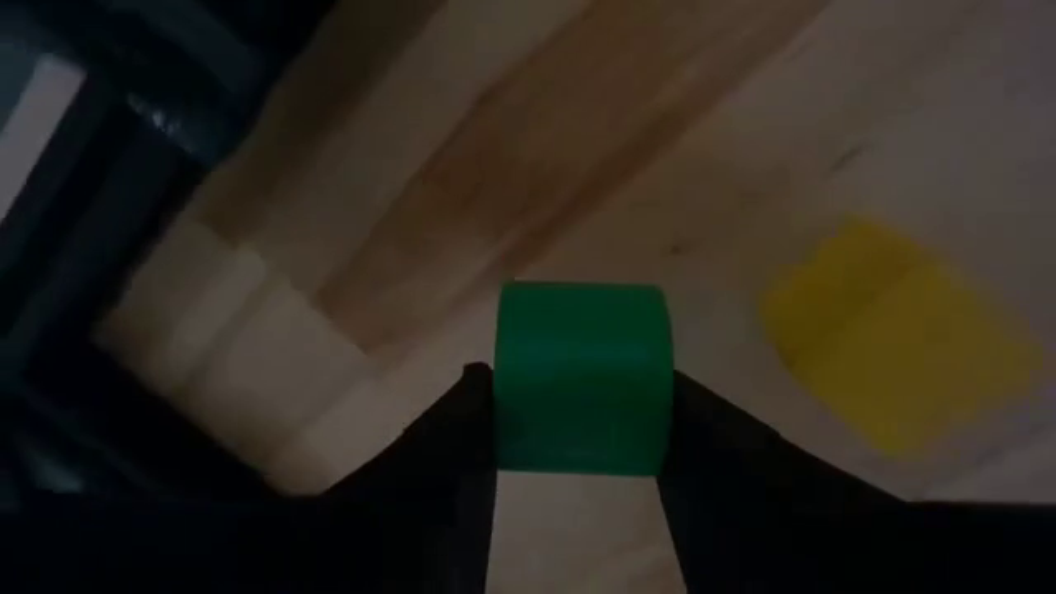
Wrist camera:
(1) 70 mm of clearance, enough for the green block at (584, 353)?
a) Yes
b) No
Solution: a)
